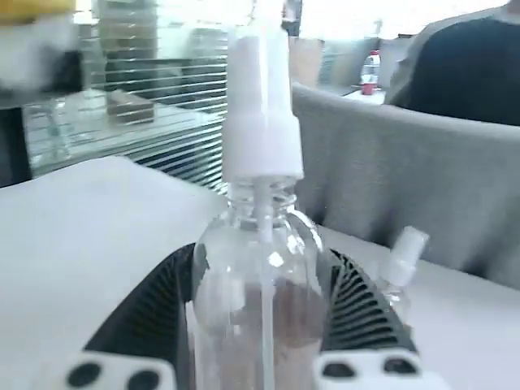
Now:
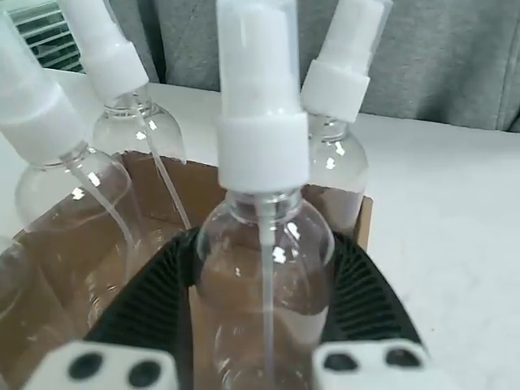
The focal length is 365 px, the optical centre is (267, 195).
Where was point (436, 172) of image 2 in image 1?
[489, 307]
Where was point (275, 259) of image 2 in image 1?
moved
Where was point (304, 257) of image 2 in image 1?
moved
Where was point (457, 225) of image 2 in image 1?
[496, 351]
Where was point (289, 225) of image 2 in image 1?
moved
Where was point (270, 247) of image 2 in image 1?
moved
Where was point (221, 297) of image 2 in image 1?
hidden
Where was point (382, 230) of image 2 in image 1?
[439, 343]
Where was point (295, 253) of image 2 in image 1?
moved
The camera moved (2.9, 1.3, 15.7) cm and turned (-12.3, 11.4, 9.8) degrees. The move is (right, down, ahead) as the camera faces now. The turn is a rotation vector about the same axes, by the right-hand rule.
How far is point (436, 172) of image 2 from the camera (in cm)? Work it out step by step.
Same point in image 1: (489, 307)
Lens distortion: small
Without the rotation = (489, 307) rotated by (12.3, -11.4, -9.8) degrees = (402, 191)
Parallax in x = 402 − 436 = -34 px
Pixels from centre = 402 − 267 = 135 px
Depth = (focal length × move right − pixels from centre × move ahead) / parallax = (365 × 2.9 − 135 × 15.7) / (-34) = (1058.5 − 2119.5) / (-34) = -1061 / (-34) = 31.2 cm
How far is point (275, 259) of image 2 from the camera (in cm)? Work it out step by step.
Same point in image 1: it moved, so can't triangulate
Depth by eye ≈ 10.7 cm
